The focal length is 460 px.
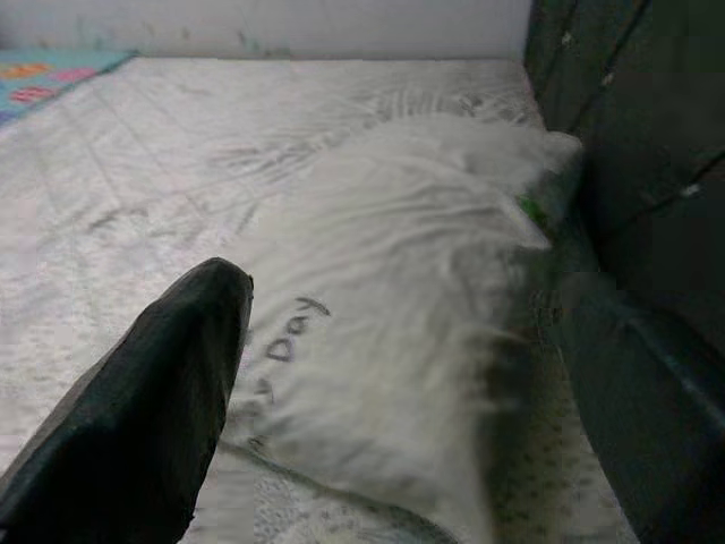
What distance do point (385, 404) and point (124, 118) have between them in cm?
105.0

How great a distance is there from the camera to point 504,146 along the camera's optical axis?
1.818ft

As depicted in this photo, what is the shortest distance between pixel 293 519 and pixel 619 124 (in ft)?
1.883

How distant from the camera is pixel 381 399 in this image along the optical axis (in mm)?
325

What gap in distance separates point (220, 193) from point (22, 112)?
726 millimetres

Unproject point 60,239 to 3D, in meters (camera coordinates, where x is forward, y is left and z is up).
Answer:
(0.704, 0.465, 0.045)

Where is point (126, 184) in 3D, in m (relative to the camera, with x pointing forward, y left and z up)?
(0.831, 0.430, 0.154)

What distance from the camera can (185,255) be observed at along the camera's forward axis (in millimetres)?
665

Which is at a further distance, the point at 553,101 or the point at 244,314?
the point at 553,101

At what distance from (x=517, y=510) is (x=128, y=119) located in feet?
3.642

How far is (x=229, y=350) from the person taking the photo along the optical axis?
0.286 ft

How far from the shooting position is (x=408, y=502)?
0.322 m

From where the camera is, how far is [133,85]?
4.131 feet

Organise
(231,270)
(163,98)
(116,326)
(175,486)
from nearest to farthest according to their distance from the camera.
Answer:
(175,486)
(231,270)
(116,326)
(163,98)

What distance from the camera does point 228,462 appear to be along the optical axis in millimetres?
420

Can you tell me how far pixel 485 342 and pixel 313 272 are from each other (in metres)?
0.153

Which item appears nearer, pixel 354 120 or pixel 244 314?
pixel 244 314

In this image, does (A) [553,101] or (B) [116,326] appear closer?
(B) [116,326]

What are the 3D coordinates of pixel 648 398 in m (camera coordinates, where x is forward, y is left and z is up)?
(0.070, -0.044, -0.020)

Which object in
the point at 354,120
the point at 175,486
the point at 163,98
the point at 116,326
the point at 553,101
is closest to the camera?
the point at 175,486

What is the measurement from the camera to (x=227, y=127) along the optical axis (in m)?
1.012

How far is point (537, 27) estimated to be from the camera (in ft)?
3.499

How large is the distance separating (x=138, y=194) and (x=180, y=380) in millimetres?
835
